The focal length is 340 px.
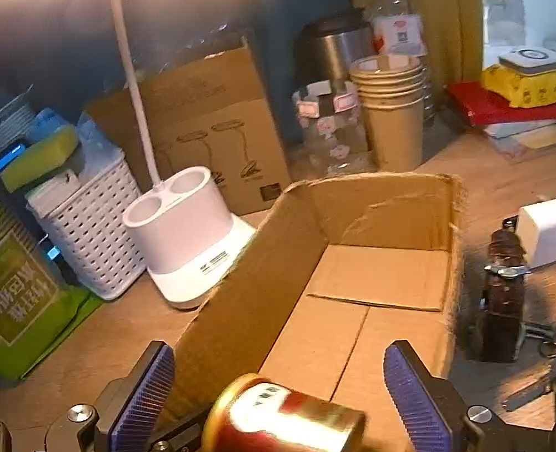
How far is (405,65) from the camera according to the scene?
0.307 m

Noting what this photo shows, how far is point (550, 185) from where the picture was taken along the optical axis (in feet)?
0.872

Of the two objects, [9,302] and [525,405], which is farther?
[9,302]

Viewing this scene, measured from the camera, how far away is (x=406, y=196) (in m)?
0.230

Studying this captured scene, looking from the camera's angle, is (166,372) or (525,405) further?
(525,405)

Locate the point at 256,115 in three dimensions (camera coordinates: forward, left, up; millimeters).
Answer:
(302, 20, 101)

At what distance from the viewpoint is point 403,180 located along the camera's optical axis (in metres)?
0.224

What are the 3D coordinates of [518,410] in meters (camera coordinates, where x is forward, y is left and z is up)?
(0.141, -0.140, -0.103)

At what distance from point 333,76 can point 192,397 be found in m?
0.336

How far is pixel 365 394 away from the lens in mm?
180

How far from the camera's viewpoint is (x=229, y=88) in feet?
0.905

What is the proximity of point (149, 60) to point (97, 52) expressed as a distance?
0.280 ft

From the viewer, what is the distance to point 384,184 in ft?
0.764

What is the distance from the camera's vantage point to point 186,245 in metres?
0.302

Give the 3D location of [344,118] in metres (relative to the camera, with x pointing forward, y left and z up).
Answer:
(0.300, -0.060, 0.099)

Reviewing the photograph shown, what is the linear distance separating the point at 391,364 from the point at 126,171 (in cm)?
28.7

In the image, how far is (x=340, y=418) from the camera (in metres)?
0.123

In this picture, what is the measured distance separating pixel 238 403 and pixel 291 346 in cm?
9.2

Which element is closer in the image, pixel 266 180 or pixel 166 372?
pixel 166 372

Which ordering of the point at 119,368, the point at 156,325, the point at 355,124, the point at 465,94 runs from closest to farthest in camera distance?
the point at 119,368, the point at 156,325, the point at 355,124, the point at 465,94

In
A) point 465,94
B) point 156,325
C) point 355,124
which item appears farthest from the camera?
point 465,94

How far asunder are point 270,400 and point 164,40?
364mm

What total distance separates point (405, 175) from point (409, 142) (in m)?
0.127
